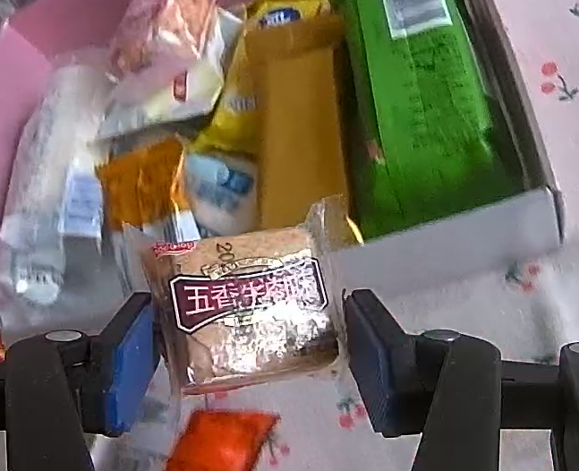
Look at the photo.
Looking at this photo, what's the depth of point (56, 384) (centimetres)? A rough figure will do. Don't use digits.
Eight centimetres.
If you stretched a string from point (491, 278) straight to point (41, 432), how long would it be (centimetres)? A rough figure will do. Don't use digits.
Eighteen centimetres.
What depth would a depth sensor at the camera report for point (50, 23) (centimetres)? A rough figure will do. Don't use digits.
Thirty-five centimetres.
What's the depth to point (173, 12) (centimetres)? A rough figure will do. Don't use digits.
Twenty-six centimetres.
how far away is point (491, 278) from the camera in this shot
Use centimetres. A rough figure will do. Don't use digits.
Twenty-two centimetres.
